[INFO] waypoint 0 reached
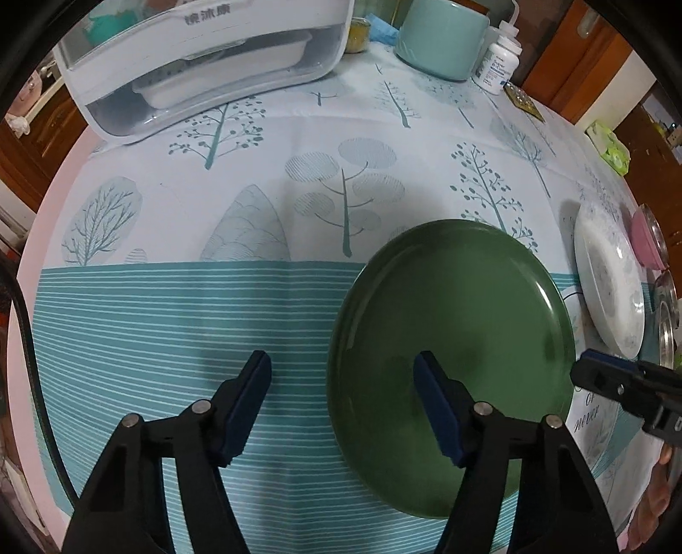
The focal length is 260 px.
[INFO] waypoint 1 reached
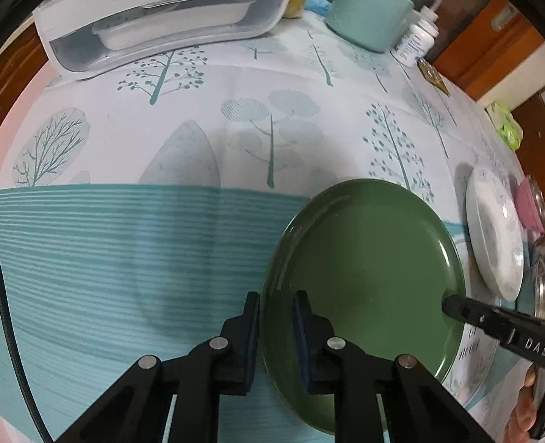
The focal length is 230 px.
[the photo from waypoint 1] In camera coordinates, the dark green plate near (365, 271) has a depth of 14.2 centimetres.
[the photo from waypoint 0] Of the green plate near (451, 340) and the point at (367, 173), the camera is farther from the point at (367, 173).
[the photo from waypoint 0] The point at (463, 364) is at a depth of 13.3 centimetres.
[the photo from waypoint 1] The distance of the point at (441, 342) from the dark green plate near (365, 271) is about 10.1 centimetres.
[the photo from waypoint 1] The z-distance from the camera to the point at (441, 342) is 13.4 centimetres.
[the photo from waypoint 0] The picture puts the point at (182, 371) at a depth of 11.9 centimetres.
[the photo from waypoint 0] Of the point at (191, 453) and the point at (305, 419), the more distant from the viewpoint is the point at (305, 419).
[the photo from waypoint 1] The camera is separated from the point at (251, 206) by 14.5 centimetres.
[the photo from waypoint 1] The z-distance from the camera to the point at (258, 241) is 13.9 centimetres.
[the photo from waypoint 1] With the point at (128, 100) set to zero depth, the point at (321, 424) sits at -5.8 centimetres.
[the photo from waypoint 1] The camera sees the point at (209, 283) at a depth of 12.5 centimetres.
